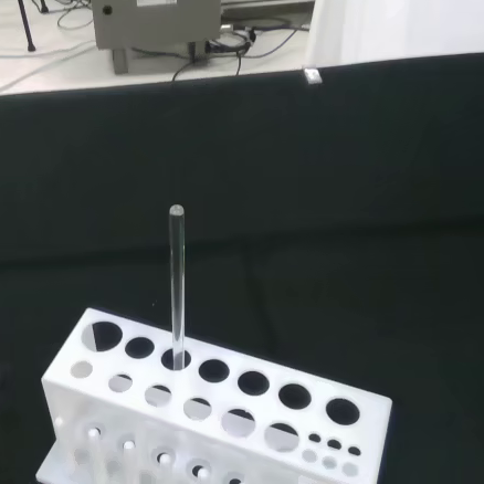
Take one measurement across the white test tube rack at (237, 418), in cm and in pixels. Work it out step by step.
Actual size: about 23.0 cm
Opposite edges: (45, 396), (380, 396)
Size in the image = 380 - 45 = 335 px
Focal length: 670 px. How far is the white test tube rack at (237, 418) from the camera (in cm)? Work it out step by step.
Depth = focal length * actual size / size in the image = 670 * 23.0 / 335 = 46.0 cm
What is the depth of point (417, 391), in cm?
55.4
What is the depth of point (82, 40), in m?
2.657
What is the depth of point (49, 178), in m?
0.791
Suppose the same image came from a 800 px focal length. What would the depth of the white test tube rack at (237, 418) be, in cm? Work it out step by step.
Depth = focal length * actual size / size in the image = 800 * 23.0 / 335 = 54.9 cm
